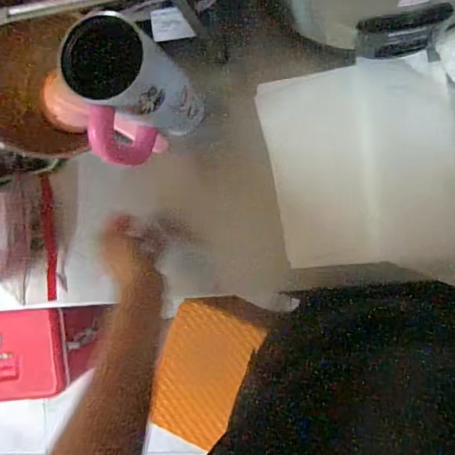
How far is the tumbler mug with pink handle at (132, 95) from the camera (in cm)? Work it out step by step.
Edge pixels: (69, 28), (151, 154)
Real size ≈ 18.2 cm
Apparent size = sqrt((151 - 69)^2 + (154 - 28)^2) = 150 px
Focal length ≈ 440 px
Depth = focal length * real size / apparent size = 440 * 18.2 / 150 = 53.4 cm
